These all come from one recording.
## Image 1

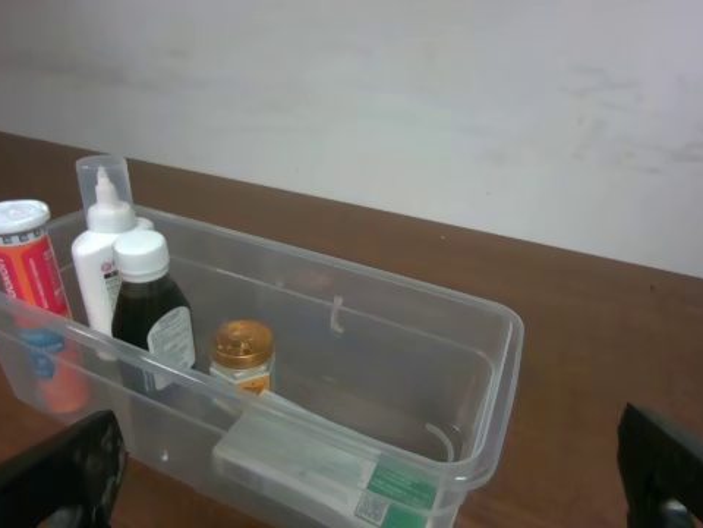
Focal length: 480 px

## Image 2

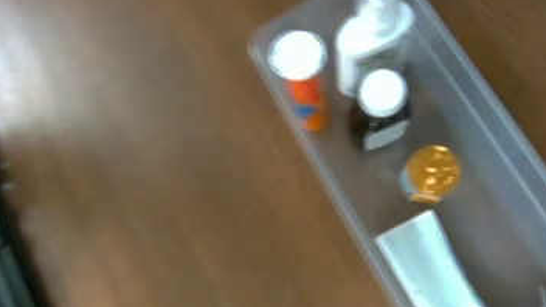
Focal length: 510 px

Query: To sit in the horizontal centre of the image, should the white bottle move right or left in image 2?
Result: Left
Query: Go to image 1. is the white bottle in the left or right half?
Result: Left
